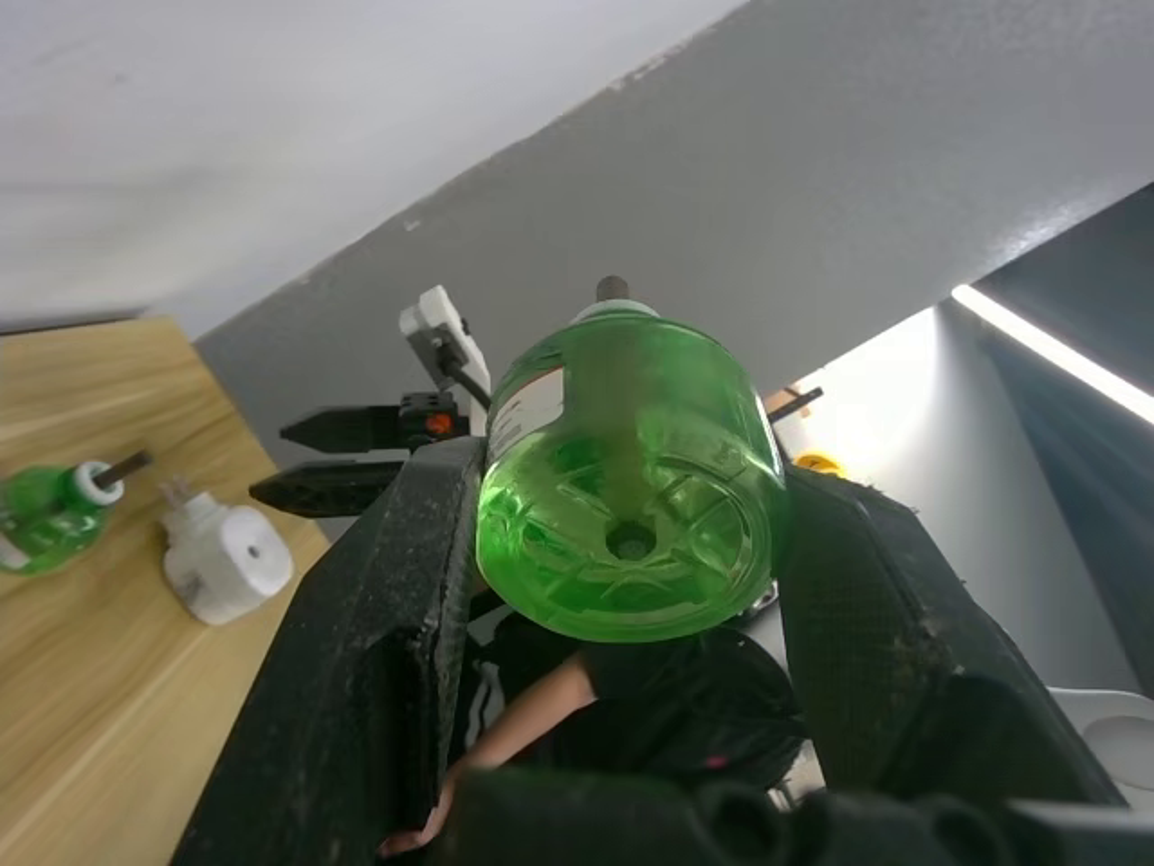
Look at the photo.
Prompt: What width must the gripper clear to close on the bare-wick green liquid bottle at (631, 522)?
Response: 3.9 cm.

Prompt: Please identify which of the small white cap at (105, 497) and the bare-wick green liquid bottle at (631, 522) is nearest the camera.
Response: The bare-wick green liquid bottle.

